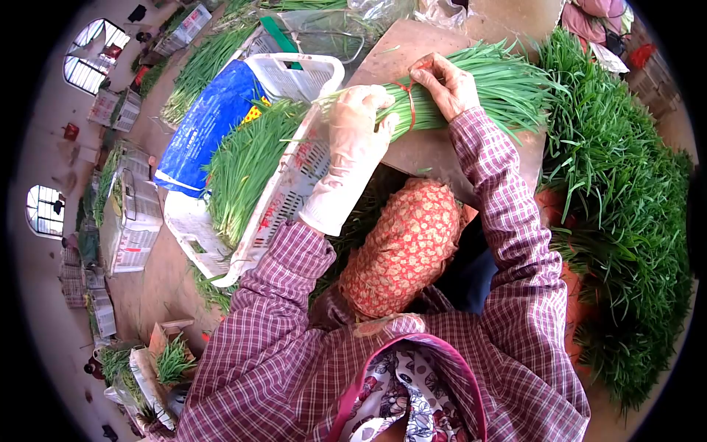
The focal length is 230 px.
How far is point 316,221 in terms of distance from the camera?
0.282 m

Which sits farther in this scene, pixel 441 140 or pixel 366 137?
pixel 441 140

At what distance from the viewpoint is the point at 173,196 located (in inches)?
23.67

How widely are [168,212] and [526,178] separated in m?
1.030

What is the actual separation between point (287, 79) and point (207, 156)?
0.401 m

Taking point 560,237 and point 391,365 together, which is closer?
point 391,365

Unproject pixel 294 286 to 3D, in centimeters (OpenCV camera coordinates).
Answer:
(-9.1, 8.9, 29.8)

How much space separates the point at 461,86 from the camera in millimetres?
224

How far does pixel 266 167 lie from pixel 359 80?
15.82 inches

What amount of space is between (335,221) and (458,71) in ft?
0.837

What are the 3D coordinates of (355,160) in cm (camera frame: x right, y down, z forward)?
(-0.4, -7.5, 26.7)

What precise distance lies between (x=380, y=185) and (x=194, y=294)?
3.609ft

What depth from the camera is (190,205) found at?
0.682 meters

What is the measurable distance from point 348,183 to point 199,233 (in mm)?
651

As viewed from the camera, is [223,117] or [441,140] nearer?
[441,140]

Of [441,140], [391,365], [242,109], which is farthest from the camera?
[242,109]

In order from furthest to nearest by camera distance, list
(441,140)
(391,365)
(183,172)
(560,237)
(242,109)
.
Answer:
(242,109)
(183,172)
(560,237)
(441,140)
(391,365)

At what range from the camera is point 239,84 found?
0.629m

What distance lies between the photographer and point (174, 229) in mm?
557

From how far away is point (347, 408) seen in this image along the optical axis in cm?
12.1

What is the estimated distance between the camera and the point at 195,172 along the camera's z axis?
0.656m

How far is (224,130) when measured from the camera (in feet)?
2.269

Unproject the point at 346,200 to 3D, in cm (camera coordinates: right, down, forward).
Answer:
(-1.8, -2.8, 29.1)
